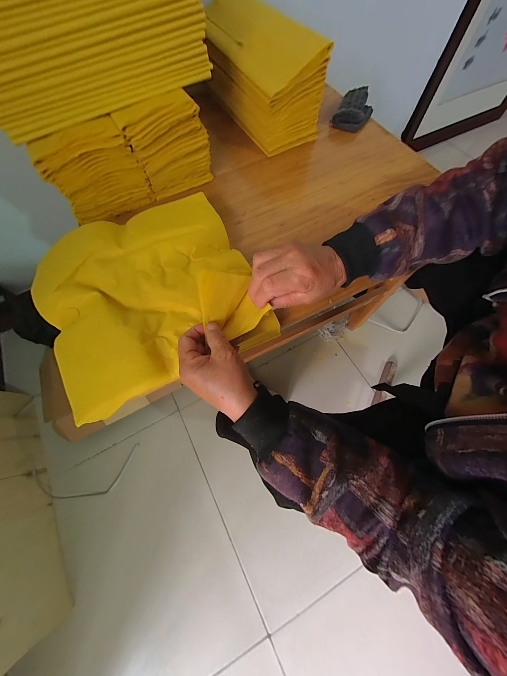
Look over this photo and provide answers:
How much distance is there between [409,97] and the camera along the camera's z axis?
939 millimetres

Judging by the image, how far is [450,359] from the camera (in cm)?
31.0

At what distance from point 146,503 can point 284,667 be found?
491 mm

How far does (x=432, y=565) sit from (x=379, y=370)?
2.204ft

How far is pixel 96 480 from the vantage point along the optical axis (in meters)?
0.674

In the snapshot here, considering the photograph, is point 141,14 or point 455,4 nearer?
point 141,14

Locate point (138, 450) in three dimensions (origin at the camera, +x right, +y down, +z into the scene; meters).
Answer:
(-0.366, 0.359, 0.714)

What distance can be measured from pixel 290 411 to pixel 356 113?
634 millimetres

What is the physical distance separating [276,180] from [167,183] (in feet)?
0.690

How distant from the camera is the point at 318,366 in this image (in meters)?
0.786

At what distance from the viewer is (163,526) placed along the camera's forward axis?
2.131ft

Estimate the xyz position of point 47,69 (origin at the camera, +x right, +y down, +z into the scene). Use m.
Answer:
(-0.268, -0.349, 0.291)

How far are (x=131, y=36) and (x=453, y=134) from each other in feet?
5.410

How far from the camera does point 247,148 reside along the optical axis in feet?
1.605

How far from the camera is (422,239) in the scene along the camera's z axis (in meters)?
0.257

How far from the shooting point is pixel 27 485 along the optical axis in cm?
62.5

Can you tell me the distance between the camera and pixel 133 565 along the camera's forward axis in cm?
61.0

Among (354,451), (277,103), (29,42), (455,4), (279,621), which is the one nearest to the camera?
(354,451)

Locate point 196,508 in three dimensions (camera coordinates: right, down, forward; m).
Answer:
(-0.172, 0.511, 0.672)

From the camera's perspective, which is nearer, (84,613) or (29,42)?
(29,42)

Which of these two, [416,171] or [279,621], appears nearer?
[416,171]

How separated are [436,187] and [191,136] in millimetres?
374

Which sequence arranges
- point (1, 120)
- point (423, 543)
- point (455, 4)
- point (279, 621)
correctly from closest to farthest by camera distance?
point (423, 543)
point (1, 120)
point (279, 621)
point (455, 4)
